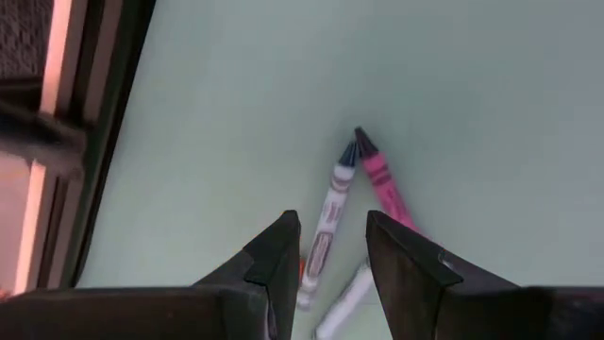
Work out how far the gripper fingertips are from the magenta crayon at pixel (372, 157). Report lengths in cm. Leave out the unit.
4.1
